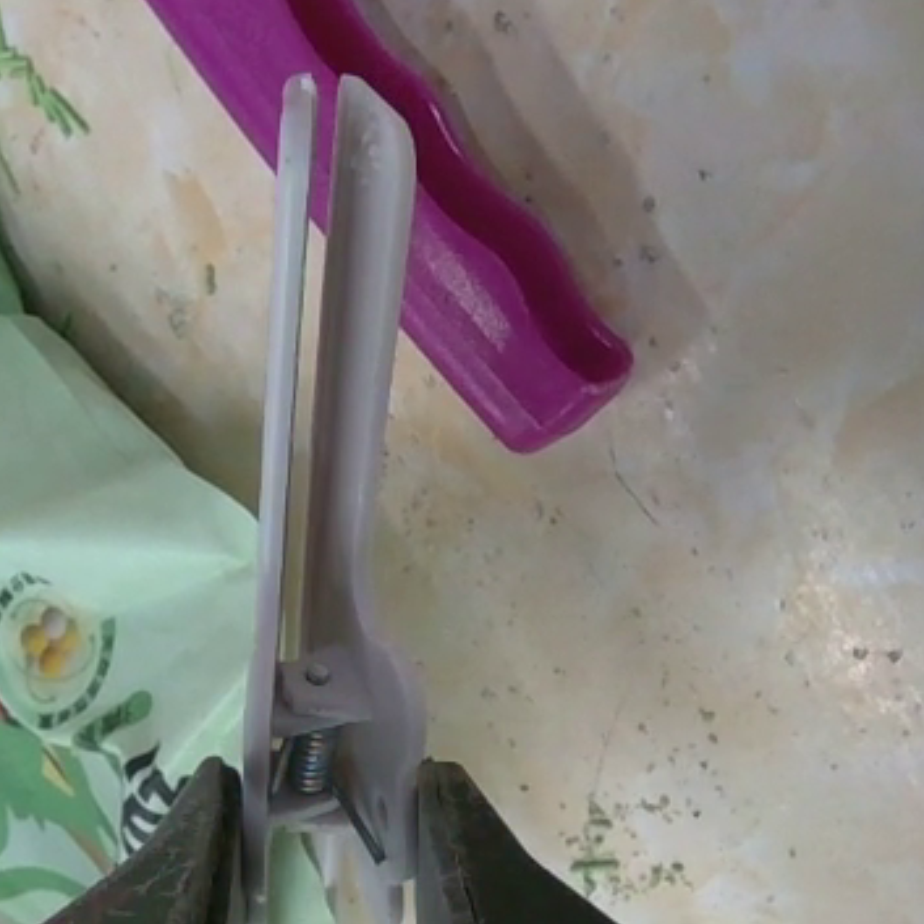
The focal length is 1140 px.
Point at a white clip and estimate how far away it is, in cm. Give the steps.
Position in the image: (336, 705)
Opposite edges: (331, 829), (349, 76)
Size in pixels = sqrt((349 - 331)^2 + (829 - 76)^2) = 753 px
Real size: about 8.9 cm
Distance from the camera = focal length * real size / size in pixels = 1140 * 8.9 / 753 = 13.5 cm
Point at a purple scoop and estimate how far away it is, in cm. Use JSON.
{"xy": [514, 338], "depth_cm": 17.5}
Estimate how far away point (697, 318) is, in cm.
17.9
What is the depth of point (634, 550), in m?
0.21
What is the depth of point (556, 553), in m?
0.22
